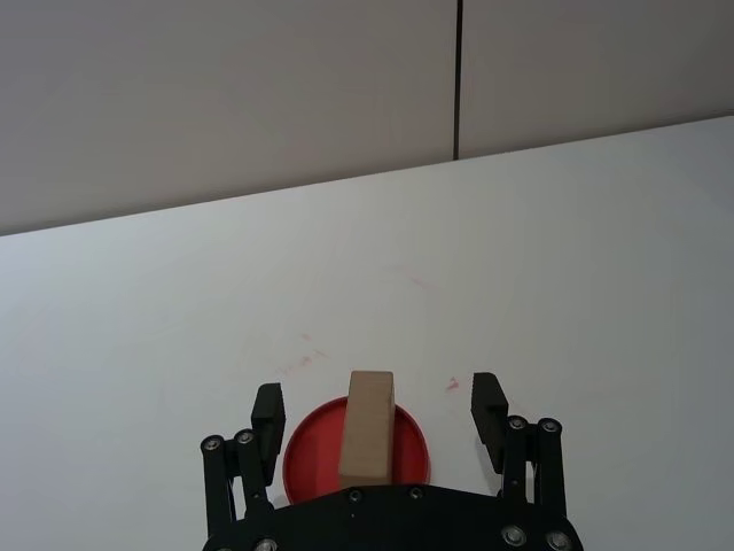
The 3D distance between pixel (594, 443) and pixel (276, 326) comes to 181mm.
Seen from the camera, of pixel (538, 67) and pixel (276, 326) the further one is pixel (538, 67).
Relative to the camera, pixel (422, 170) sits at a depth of 388mm.
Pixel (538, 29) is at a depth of 334mm.
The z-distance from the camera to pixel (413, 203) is 357mm.
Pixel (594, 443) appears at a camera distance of 203mm.
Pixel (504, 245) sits 312mm from the camera.
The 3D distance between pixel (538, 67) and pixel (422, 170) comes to 120mm.
